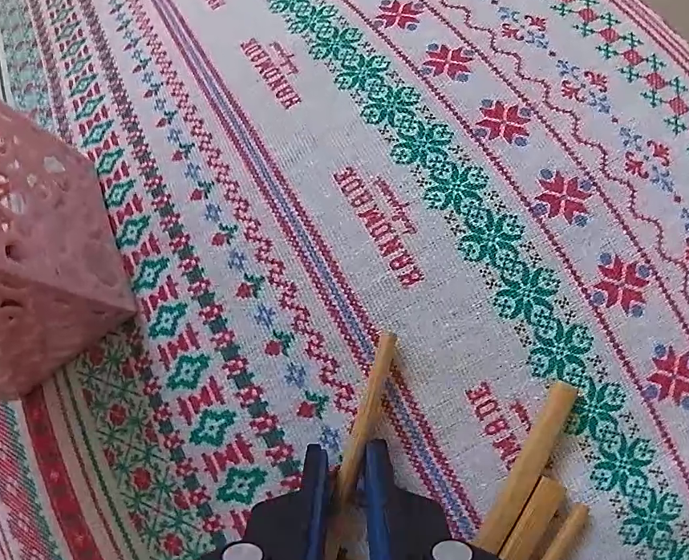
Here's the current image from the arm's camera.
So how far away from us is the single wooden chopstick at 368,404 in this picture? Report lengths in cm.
12.1
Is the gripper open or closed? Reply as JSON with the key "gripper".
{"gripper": "open"}
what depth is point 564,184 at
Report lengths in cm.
12.8
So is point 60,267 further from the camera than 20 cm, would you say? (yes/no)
no
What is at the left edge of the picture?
It is a pink, angular object with holes in its surface.
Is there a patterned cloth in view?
Yes, a patterned cloth covers the surface.
